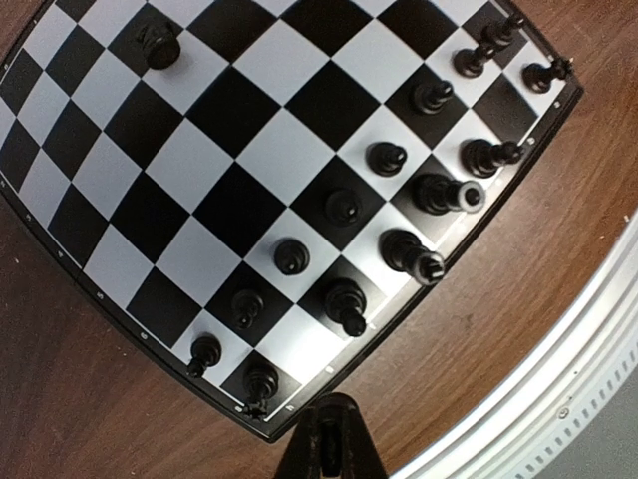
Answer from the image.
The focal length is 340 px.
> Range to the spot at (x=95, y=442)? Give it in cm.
~18.0 centimeters.
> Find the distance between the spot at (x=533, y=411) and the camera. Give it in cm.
~19.8 centimeters.
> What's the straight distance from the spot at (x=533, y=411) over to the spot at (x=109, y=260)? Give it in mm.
~292 millimeters.
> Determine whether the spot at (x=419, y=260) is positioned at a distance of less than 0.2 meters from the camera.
Yes.
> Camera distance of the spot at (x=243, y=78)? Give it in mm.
~134 millimeters.
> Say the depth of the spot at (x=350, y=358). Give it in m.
~0.162 meters.
